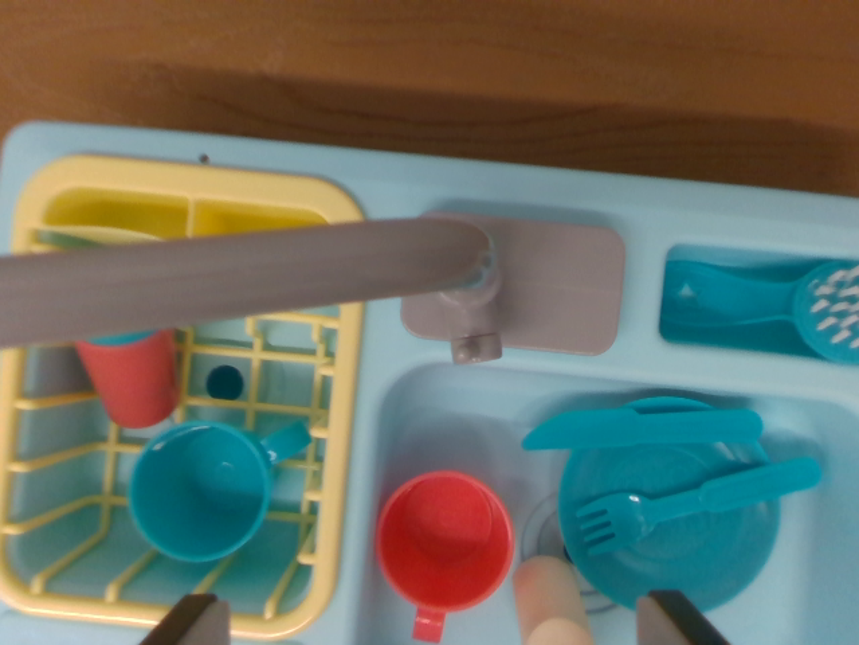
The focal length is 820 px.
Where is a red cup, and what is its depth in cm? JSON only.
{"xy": [446, 530], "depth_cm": 38.8}
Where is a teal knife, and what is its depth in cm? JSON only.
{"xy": [583, 429], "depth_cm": 37.3}
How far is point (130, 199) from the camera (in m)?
0.34
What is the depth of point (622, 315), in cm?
32.7
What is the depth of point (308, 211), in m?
0.33
